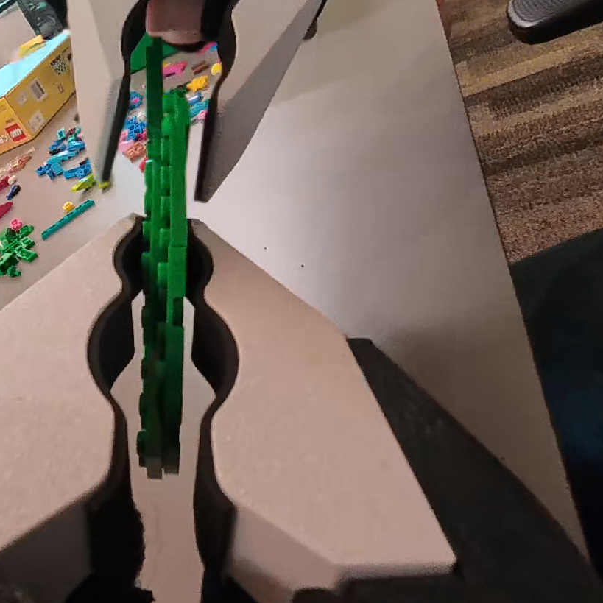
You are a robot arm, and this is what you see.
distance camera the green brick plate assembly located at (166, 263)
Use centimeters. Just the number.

10.9

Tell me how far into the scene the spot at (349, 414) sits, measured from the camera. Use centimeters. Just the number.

8.6

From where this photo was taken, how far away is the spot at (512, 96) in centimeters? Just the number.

179.8

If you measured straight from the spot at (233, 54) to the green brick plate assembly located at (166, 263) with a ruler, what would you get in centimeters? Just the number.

7.6

